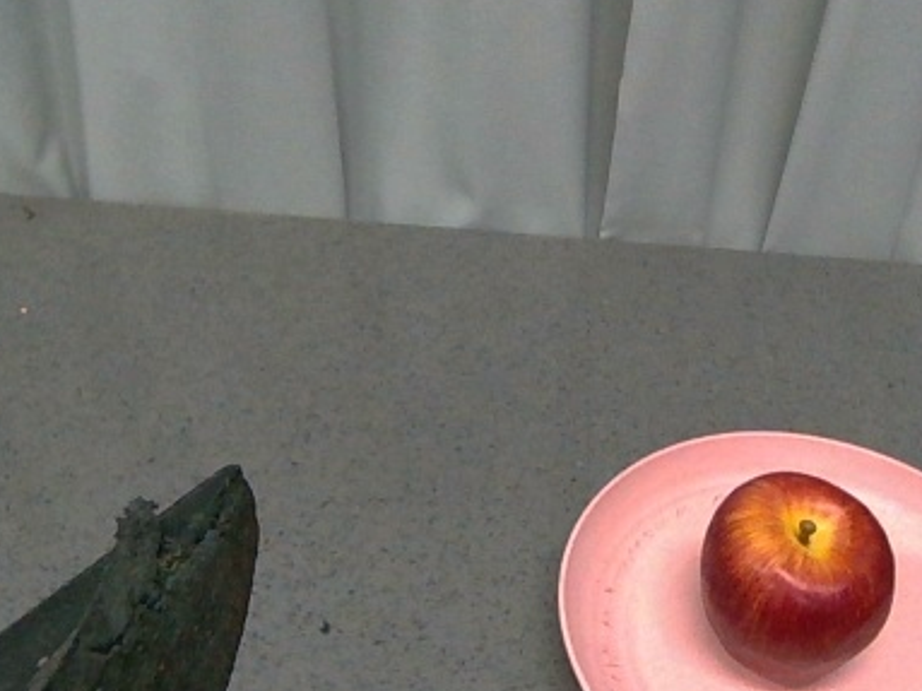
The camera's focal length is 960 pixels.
To find the apple in a copy of this photo flipped top-to-bottom, should you look on the left or right?

right

With pixel columns counted from the left edge, is the centre column minus the apple's column negative or positive?

negative

